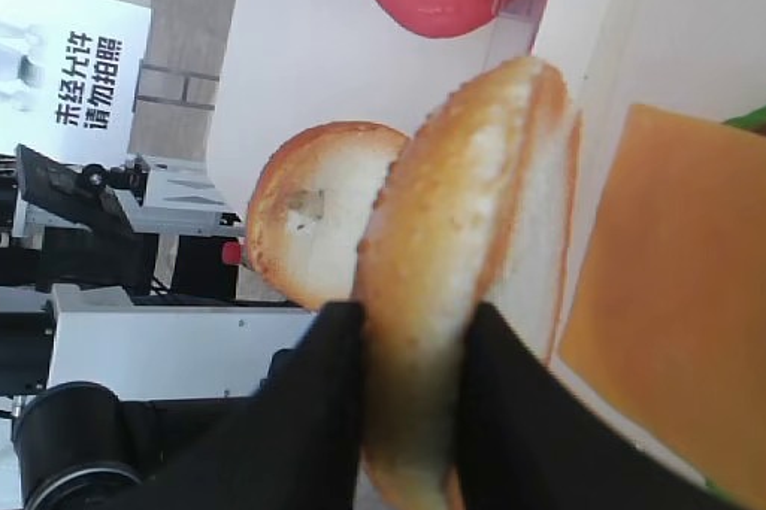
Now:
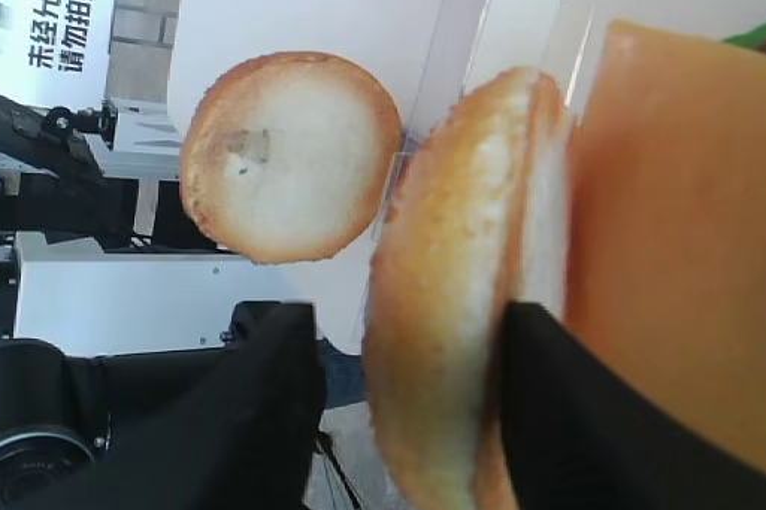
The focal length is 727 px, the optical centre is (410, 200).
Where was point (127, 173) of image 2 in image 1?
[152, 228]
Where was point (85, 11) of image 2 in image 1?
[112, 71]
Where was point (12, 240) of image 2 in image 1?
[48, 292]
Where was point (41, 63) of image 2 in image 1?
[67, 120]
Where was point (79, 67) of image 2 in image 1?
[104, 125]
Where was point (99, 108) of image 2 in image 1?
[131, 165]
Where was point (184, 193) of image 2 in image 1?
[247, 246]
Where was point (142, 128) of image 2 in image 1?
[171, 185]
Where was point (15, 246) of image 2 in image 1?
[51, 298]
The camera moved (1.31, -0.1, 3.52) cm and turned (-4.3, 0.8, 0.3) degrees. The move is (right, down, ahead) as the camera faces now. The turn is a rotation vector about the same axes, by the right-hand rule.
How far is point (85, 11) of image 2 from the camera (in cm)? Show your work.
Match in image 1: (112, 71)
Lens distortion: small
Corrected for the turn = (112, 71) rotated by (4.3, -0.8, -0.3) degrees = (94, 15)
Disparity in x = 94 - 85 = 9 px, too small to triangulate
Depth ~ 268.0 cm
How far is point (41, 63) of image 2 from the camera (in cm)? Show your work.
Match in image 1: (67, 120)
Lens distortion: small
Corrected for the turn = (67, 120) rotated by (4.3, -0.8, -0.3) degrees = (50, 65)
Disparity in x = 50 - 41 = 9 px, too small to triangulate
Depth ~ 266.8 cm
